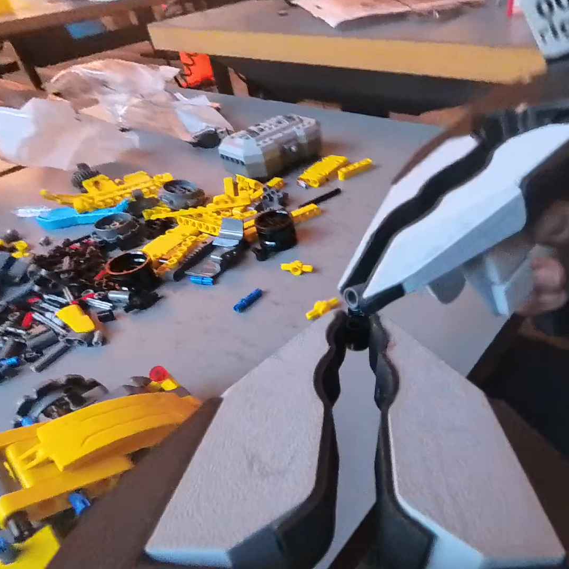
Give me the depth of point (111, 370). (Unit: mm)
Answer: 269 millimeters
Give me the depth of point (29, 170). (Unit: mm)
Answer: 584 millimeters
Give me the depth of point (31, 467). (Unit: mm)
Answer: 149 millimeters
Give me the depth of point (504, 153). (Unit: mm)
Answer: 158 millimeters
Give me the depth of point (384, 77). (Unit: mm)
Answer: 564 millimeters
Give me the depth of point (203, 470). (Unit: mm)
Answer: 76 millimeters
